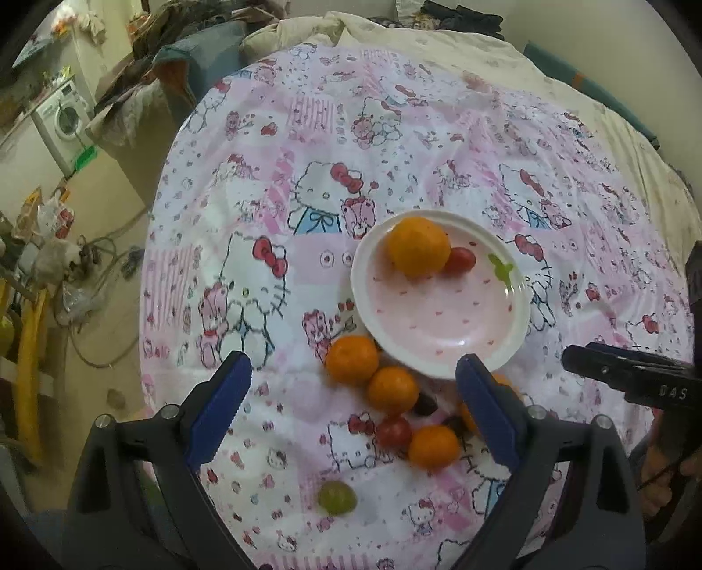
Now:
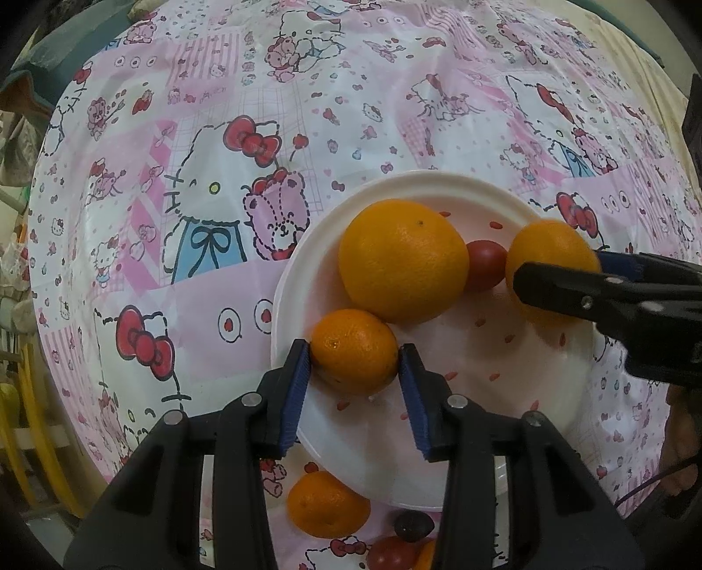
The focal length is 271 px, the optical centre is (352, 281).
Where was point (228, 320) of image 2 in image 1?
[327, 257]
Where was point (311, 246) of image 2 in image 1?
[374, 233]
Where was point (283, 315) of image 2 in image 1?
[357, 261]
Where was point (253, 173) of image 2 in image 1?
[346, 195]
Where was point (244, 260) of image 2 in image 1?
[340, 232]
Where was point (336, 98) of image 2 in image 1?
[394, 167]
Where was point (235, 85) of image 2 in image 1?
[333, 141]
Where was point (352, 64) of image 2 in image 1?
[405, 147]
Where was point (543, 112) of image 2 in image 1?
[520, 189]
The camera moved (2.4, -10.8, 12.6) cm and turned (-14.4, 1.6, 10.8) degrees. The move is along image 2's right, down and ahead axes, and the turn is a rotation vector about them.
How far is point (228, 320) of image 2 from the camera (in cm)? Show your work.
Same point in image 1: (327, 257)
Lens distortion: too large to triangulate
Depth ≈ 13.7 cm
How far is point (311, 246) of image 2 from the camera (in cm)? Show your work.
Same point in image 1: (374, 233)
Lens distortion: small
Without the rotation = (374, 233) rotated by (14.4, -1.6, -10.8) degrees = (351, 155)
Parallax in y = 155 - 246 = -91 px
Pixels from centre = 155 - 281 = -126 px
Depth = (focal length × move down - pixels from centre × move ahead) / parallax = (271 × (-10.8) - (-126) × 12.6) / (-91) = (-2926.8 - (-1587.6)) / (-91) = -1339.2 / (-91) = 14.7 cm
